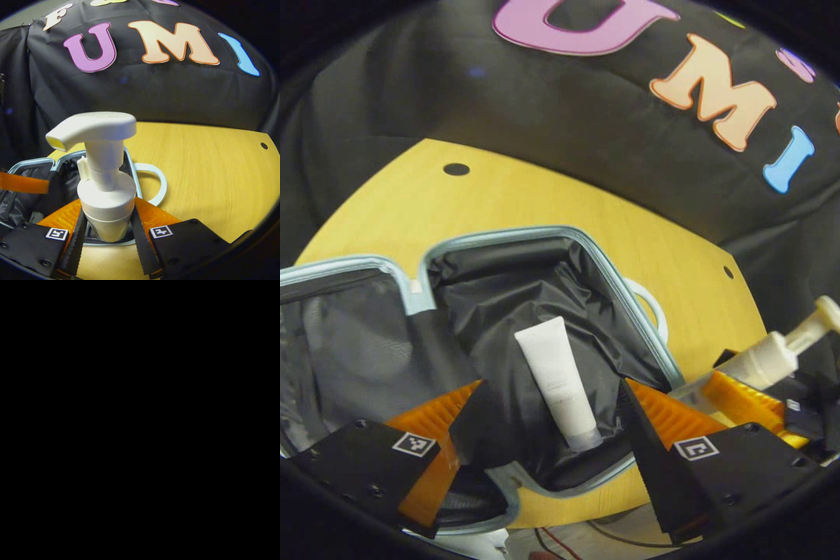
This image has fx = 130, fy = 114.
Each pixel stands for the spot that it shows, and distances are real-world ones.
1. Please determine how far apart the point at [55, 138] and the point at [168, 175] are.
roughly 36.2 centimetres
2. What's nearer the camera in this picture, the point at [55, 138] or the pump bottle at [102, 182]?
Pretty sure it's the point at [55, 138].
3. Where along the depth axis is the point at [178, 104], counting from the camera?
Somewhere near 55.2 centimetres.
